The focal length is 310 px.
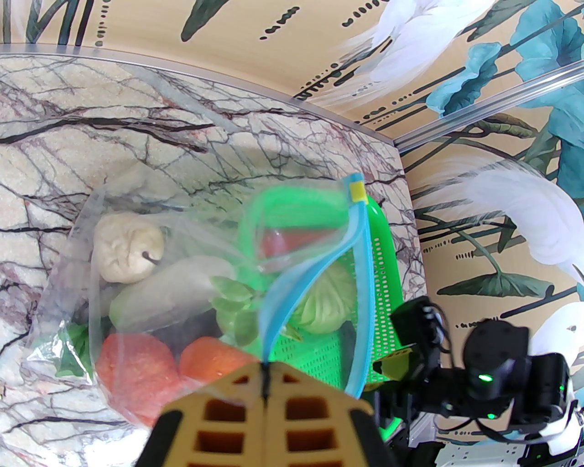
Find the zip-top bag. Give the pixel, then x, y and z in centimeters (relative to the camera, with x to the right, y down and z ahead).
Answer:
(67, 273), at (-19.6, 4.8, 25.0)

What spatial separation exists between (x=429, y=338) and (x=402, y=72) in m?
0.477

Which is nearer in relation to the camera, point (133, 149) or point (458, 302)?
point (133, 149)

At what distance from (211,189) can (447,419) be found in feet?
3.004

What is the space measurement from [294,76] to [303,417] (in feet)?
1.721

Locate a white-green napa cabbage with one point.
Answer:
(168, 292)

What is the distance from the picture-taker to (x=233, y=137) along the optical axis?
420 mm

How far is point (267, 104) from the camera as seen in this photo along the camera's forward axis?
48.3 centimetres

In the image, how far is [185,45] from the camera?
14.75 inches

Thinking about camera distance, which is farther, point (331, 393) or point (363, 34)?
point (363, 34)

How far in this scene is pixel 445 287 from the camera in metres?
0.705

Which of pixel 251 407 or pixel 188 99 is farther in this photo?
pixel 188 99

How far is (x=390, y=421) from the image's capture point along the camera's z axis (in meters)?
0.265

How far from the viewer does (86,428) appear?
212mm

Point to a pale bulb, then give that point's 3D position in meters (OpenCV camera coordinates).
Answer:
(125, 248), at (-0.115, 0.020, 0.232)

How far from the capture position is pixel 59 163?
0.265 m

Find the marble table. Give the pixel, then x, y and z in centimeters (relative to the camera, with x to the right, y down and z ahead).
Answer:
[55, 113], at (-24.2, -12.9, 26.8)

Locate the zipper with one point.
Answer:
[363, 283]

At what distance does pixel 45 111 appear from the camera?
0.259 meters

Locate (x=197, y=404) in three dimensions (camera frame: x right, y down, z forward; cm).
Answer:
(-1.7, 4.5, 6.5)

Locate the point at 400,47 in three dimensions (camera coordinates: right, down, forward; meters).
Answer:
(0.233, -0.304, 0.415)

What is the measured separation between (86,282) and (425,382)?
1.202 ft
